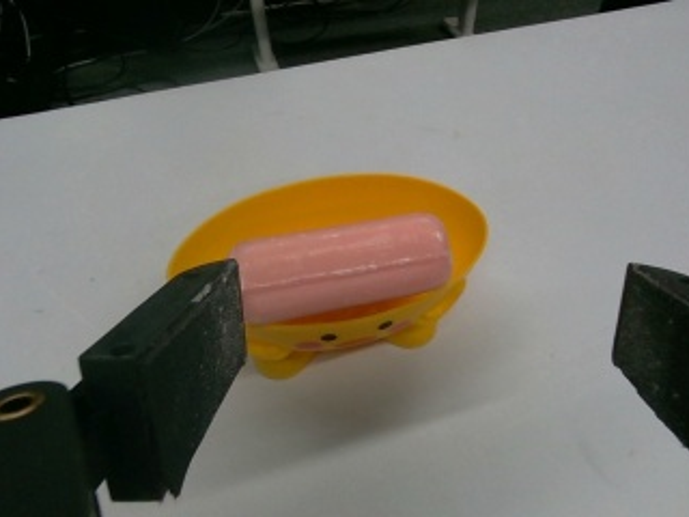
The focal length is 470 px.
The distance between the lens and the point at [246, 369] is 217 millimetres.
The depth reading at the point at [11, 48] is 1530 millimetres.
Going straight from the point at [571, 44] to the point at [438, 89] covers 142 millimetres.
